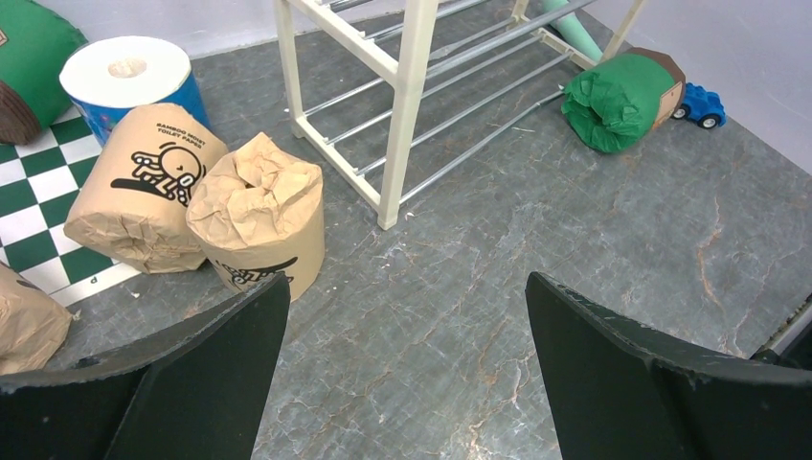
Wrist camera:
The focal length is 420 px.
The mint-green tube sits, compared with the tan roll at x=162, y=150, to the right in the photo.
Against the tan roll at x=162, y=150, in depth from the camera, the mint-green tube is farther.
The answer for where the mint-green tube is vertically in the image relative to the tan roll at x=162, y=150 is up.
